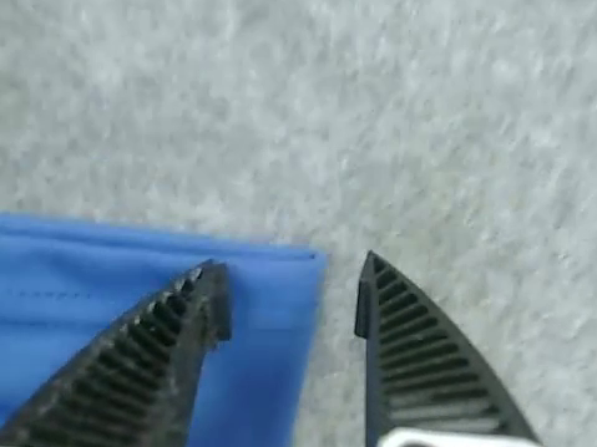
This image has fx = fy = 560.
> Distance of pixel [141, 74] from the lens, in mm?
roughly 124 millimeters
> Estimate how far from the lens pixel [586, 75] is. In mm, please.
roughly 148 millimeters
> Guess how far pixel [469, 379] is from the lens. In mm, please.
roughly 94 millimeters
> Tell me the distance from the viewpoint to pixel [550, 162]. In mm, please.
roughly 153 millimeters
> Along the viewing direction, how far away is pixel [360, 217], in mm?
roughly 145 millimeters
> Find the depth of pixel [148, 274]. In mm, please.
roughly 130 millimeters
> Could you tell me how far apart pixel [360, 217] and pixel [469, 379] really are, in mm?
roughly 59 millimeters
